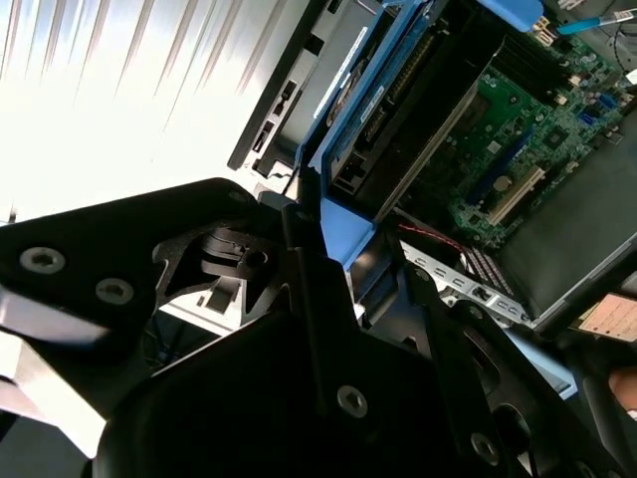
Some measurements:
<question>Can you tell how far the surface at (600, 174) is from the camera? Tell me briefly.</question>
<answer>The distance from the camera to the surface at (600, 174) is 16.9 inches.</answer>
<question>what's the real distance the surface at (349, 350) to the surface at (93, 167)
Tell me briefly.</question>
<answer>The distance separating the surface at (349, 350) and the surface at (93, 167) is roughly 20.3 inches.</answer>
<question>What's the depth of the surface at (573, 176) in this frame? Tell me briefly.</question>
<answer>Measured from the camera, the surface at (573, 176) is 18.2 inches away.</answer>
